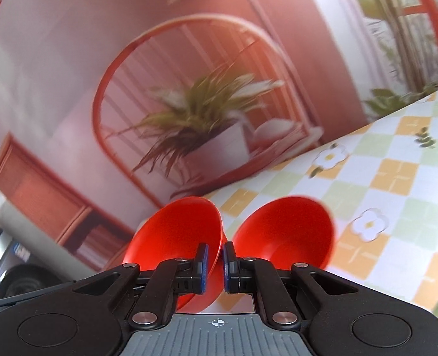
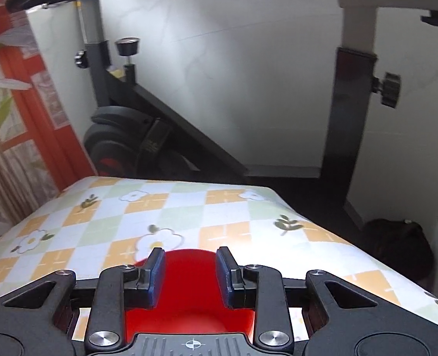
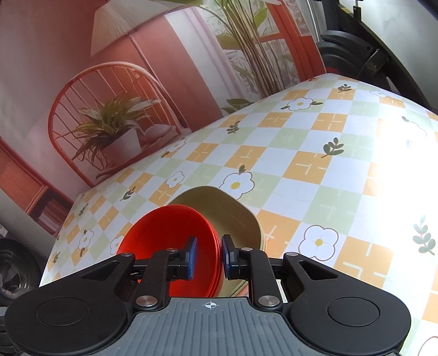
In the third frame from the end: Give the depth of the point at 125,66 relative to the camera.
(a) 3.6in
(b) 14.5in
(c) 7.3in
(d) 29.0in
b
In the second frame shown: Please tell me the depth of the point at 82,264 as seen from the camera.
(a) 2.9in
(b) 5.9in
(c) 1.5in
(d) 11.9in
d
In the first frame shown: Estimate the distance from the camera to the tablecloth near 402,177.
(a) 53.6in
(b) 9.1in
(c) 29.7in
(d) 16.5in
b
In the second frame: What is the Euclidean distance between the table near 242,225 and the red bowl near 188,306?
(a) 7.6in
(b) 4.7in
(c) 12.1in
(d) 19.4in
b
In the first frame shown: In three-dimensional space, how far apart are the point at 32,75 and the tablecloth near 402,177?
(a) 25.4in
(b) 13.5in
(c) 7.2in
a
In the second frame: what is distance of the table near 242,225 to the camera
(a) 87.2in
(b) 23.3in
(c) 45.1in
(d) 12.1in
d
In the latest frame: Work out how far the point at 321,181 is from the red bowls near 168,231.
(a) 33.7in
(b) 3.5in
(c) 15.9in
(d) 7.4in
d
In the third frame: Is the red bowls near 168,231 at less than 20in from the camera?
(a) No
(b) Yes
b
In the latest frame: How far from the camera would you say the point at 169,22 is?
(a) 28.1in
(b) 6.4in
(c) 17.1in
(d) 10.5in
c
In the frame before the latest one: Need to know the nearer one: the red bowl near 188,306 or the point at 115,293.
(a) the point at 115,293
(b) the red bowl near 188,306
a
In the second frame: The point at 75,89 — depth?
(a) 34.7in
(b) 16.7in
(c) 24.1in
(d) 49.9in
a
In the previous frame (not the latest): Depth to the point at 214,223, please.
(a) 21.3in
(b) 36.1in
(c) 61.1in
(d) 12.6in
d
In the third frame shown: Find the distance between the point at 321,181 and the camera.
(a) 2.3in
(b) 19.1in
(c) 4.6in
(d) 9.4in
d
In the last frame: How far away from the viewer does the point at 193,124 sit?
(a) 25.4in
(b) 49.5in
a
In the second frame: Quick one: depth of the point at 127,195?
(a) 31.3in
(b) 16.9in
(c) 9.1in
b
